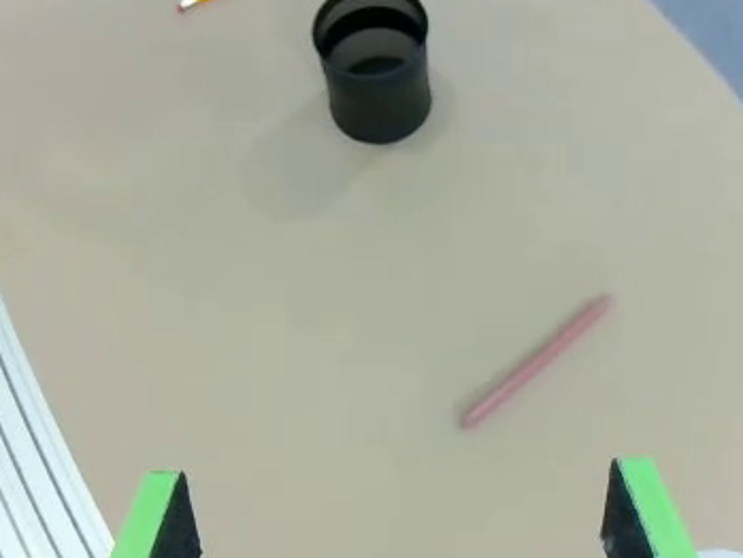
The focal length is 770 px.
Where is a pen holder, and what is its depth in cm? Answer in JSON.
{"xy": [371, 26], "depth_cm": 57.4}
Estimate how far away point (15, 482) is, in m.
0.663
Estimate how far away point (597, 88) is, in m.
0.604
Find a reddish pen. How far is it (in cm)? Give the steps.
Position in the image: (597, 307)
Edges: (463, 427), (612, 296)
Size in the image = sqrt((612 - 463)^2 + (427 - 296)^2) = 198 px
Real size: about 14.3 cm
Depth = focal length * real size / size in the image = 770 * 14.3 / 198 = 55.6 cm
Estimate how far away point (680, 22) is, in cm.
170.3
